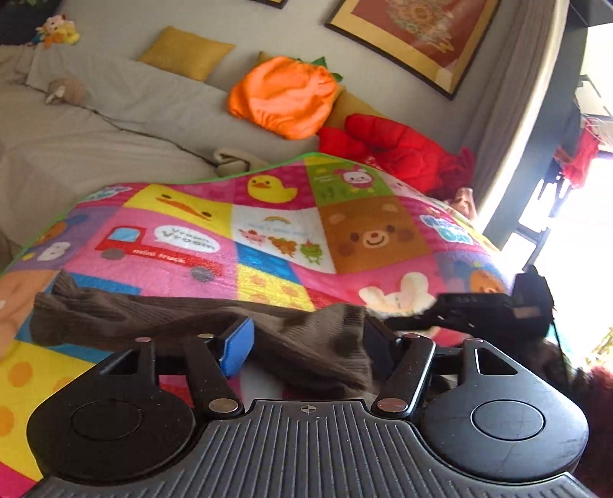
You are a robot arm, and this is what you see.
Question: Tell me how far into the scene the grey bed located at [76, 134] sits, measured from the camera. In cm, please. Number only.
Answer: 59.9

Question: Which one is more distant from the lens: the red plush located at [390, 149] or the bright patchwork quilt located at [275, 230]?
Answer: red plush

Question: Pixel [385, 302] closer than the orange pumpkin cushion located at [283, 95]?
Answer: yep

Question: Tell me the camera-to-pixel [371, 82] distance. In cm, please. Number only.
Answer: 111.7

